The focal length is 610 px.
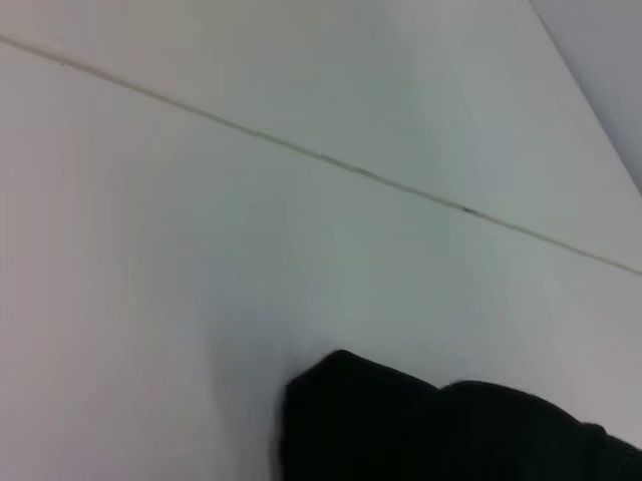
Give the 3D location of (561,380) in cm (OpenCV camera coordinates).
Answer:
(15.2, 8.4, 37.9)

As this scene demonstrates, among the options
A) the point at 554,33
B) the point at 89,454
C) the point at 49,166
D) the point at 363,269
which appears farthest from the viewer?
the point at 554,33

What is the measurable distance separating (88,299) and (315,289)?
10.5 centimetres

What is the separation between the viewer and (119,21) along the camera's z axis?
283 mm

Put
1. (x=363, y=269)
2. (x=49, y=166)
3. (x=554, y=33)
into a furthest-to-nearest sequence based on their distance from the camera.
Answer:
(x=554, y=33) > (x=363, y=269) > (x=49, y=166)

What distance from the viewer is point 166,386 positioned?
0.661 ft

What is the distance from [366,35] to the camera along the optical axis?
46.3cm

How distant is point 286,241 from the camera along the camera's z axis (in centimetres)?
28.0

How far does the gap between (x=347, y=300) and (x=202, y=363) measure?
90mm

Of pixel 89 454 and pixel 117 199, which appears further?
pixel 117 199

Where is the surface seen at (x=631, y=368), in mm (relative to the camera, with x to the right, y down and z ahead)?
(236, 93, 460)

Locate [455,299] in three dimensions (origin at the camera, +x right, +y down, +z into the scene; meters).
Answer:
(0.081, 0.032, 0.350)

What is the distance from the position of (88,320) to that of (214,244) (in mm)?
66

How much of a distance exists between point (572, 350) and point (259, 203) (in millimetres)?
253

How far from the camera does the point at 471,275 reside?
1.236 feet

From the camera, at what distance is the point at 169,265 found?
22.9 centimetres

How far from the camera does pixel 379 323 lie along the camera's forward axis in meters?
0.29

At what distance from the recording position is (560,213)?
53.5 cm

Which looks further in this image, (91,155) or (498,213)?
(498,213)

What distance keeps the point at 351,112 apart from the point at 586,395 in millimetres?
232

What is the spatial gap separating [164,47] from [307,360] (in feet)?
0.54

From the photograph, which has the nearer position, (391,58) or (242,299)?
(242,299)

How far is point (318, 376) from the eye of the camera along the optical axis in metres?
0.24
